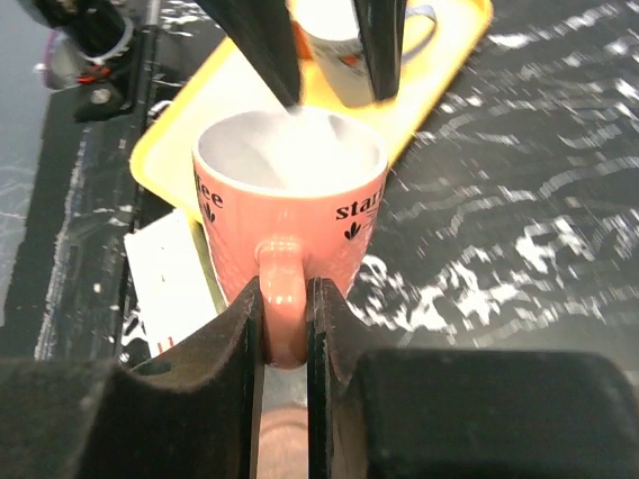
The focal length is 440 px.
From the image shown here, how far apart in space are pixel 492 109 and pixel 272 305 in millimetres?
303

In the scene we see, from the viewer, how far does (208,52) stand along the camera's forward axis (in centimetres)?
46.0

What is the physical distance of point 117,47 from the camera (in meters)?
0.467

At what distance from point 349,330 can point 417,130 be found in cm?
29.7

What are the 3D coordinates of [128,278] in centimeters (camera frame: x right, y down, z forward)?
(-16.4, 3.3, 37.8)

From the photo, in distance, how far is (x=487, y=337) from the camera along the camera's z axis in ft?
0.951

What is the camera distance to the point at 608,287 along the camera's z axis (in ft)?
0.933

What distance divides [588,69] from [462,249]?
182mm

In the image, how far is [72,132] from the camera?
464mm

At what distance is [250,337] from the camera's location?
9.4cm

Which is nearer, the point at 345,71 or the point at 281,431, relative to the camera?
the point at 281,431

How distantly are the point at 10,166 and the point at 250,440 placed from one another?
1.682 feet

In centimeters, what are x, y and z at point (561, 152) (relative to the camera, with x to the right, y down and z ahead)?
(17.9, -6.4, 32.6)

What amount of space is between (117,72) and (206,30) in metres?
0.108

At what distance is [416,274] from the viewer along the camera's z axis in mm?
317

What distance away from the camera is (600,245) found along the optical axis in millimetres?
295

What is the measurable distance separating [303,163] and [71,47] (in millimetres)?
480

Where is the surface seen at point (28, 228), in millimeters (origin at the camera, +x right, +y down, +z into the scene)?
(-284, -10, 425)

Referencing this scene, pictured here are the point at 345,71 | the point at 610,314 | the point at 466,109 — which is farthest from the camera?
the point at 466,109

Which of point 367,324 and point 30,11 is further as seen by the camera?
point 30,11

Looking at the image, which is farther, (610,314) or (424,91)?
(424,91)

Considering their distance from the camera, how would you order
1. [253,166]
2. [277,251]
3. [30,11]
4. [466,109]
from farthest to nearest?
1. [30,11]
2. [466,109]
3. [253,166]
4. [277,251]

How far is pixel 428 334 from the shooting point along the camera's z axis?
300 mm
